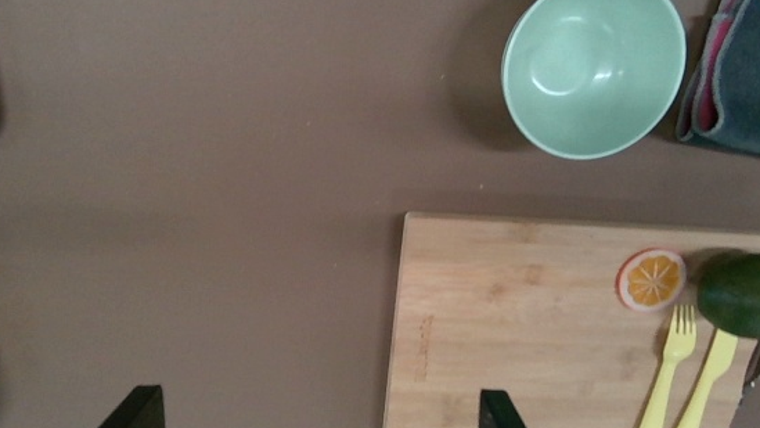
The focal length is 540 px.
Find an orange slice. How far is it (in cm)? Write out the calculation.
Position in the image: (652, 277)
Edges: (618, 279), (685, 279)
Apparent size = 685 - 618 = 67 px
Real size ≈ 5.8 cm
Depth = focal length · real size / apparent size = 540 · 5.8 / 67 = 46.7 cm
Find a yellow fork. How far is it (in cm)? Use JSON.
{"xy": [683, 326], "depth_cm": 45.3}
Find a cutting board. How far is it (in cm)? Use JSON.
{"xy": [507, 305], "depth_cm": 45.0}
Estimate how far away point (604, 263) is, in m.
0.439
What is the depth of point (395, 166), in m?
0.421
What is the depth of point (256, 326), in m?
0.465
